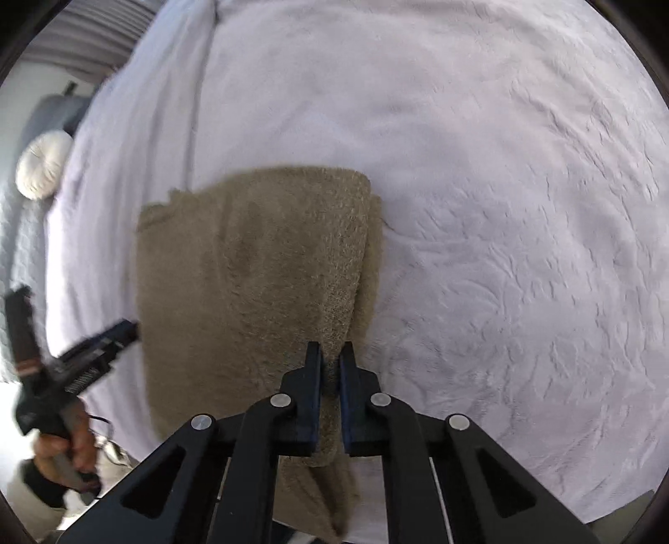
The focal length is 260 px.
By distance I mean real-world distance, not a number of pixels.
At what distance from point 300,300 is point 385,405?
80mm

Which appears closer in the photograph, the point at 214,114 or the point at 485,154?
the point at 485,154

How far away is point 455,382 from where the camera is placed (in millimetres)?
135

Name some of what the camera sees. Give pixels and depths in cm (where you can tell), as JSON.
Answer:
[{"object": "round white cushion", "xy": [42, 169]}, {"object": "sweater", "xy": [250, 272], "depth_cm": 15.5}]

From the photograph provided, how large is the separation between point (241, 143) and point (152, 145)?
205mm

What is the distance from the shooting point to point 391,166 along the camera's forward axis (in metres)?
0.157

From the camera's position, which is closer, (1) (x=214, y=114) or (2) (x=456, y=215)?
(2) (x=456, y=215)

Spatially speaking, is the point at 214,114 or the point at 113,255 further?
the point at 113,255

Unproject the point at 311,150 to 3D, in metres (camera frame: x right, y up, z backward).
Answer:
(-0.014, 0.106, -0.182)

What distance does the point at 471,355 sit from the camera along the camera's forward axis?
0.434ft

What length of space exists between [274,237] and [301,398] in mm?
98

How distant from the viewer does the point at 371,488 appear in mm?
148

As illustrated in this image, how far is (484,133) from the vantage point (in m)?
0.129

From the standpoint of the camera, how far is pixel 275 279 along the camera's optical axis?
0.147m

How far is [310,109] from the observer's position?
0.598 feet

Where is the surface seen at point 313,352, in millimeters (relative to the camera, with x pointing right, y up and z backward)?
(-7, -30, -113)

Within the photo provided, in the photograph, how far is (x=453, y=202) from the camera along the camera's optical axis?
14.0 centimetres

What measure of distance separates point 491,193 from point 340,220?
0.319 ft
